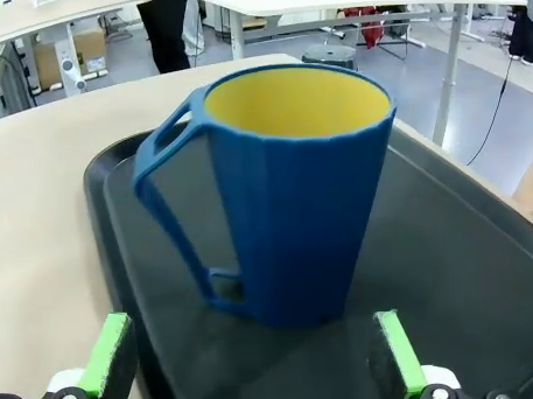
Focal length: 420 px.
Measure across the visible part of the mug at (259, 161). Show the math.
True span ≈ 13.2 cm
Edges: (219, 309), (286, 65)
Span in the image = √((286 - 219)² + (309 - 65)²) = 253 px
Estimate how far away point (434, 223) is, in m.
0.28
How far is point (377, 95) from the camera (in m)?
0.18
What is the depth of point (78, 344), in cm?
21.1
